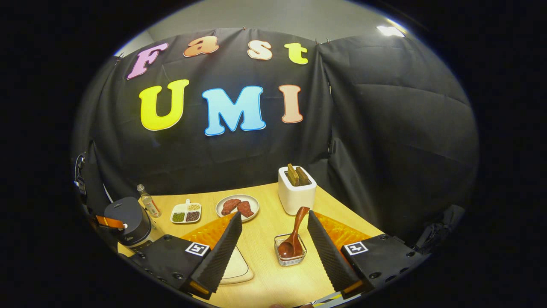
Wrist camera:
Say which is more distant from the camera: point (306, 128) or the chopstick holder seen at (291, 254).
Point (306, 128).
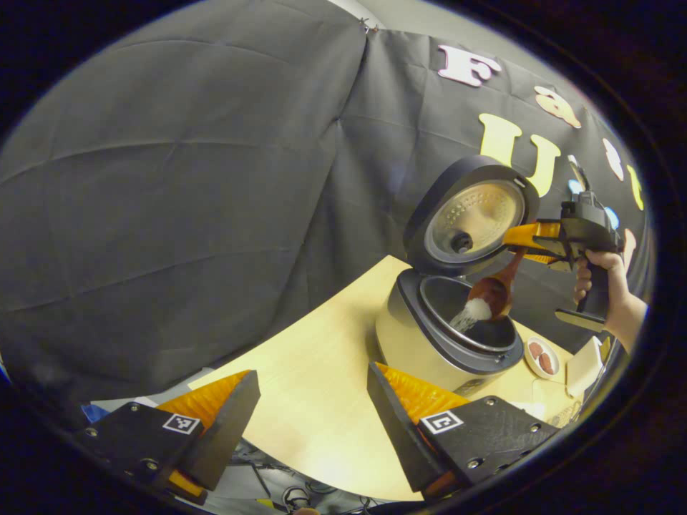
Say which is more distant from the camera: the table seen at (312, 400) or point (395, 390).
The table seen at (312, 400).
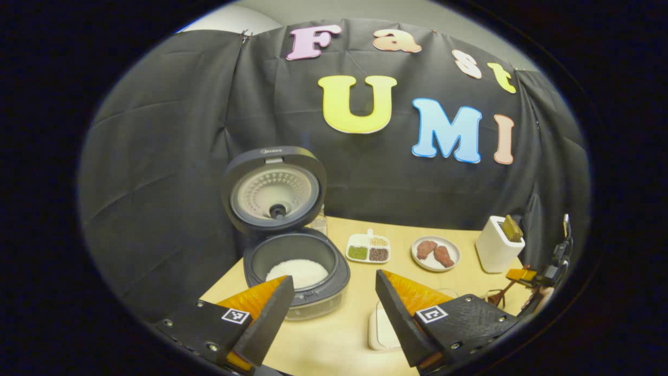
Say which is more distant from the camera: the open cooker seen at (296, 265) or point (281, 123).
Point (281, 123).
